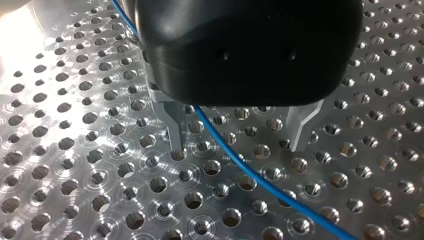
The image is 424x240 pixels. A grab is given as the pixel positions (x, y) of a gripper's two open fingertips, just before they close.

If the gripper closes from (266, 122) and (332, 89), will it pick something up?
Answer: No

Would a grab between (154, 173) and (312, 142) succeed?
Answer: No

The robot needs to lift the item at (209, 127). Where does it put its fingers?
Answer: [[195, 104], [279, 217]]

